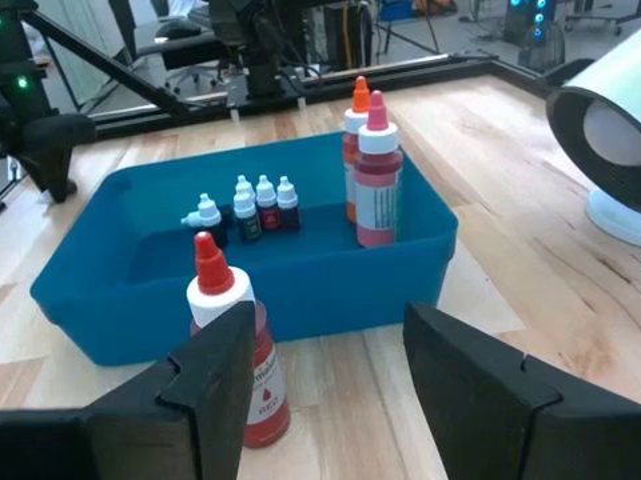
Prompt: How far away does the red-capped bottle at (269, 390) sit from the point where this was shot?
A: 204 millimetres
B: 408 millimetres
Response: A

Prompt: So how far away from us is the spot at (426, 436) in this picture?
A: 862 millimetres
B: 436 millimetres
C: 221 millimetres
Response: C

Prompt: If I'm looking through this camera, how far away is the spot at (22, 218)?
A: 477 millimetres
B: 1016 millimetres
C: 4612 millimetres
D: 2165 millimetres
Response: A

Prompt: Along the viewing direction, how far away is the spot at (565, 260)?
A: 75 millimetres
B: 156 millimetres
C: 323 millimetres
Response: C

Prompt: Give me the depth of the spot at (291, 167).
A: 722 millimetres
B: 396 millimetres
C: 2394 millimetres
D: 1315 millimetres
Response: B

Prompt: Tell me how far into the scene the spot at (329, 83) sits, measured from the camera.
A: 743 millimetres
B: 1290 millimetres
Response: A

